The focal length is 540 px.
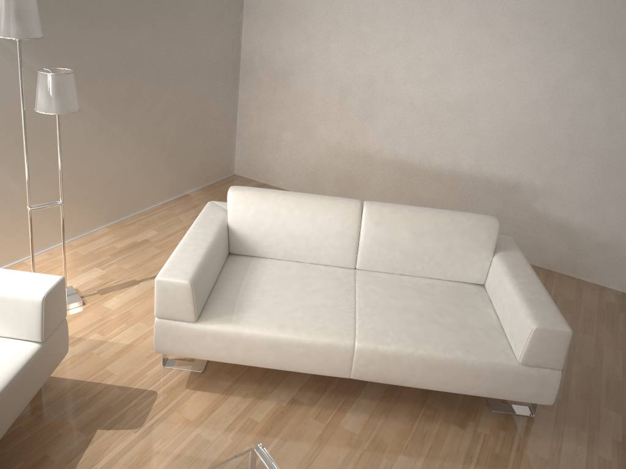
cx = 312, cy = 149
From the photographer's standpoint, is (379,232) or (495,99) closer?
(379,232)

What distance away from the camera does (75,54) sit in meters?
3.36

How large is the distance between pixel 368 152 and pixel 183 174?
1.58m

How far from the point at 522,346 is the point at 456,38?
233 centimetres

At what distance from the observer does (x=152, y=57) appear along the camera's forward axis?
394 cm

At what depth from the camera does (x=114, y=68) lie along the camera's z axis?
3658mm

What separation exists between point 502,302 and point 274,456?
1241mm

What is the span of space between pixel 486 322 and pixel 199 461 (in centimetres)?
139

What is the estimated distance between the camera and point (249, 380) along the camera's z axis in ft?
8.38

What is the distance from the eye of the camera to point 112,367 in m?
2.54

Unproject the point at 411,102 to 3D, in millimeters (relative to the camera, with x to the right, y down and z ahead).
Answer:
(771, -360, 4180)

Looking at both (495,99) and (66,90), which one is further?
(495,99)

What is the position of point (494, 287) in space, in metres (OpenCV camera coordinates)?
(0.91, 0.70, 2.70)

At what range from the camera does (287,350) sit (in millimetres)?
2323

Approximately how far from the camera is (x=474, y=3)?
3.80m

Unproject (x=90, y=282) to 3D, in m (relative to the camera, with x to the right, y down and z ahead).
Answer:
(-1.33, 0.80, 3.21)

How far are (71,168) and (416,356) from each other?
2.50m

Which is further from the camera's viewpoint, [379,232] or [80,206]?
[80,206]

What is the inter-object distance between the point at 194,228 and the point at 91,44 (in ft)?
5.03

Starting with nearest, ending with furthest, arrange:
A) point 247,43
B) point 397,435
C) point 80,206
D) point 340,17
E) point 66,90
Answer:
point 397,435 < point 66,90 < point 80,206 < point 340,17 < point 247,43

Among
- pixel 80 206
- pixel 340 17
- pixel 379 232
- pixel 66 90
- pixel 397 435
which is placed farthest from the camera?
pixel 340 17

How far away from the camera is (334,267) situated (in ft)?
9.41

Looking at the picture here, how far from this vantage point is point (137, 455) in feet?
6.89
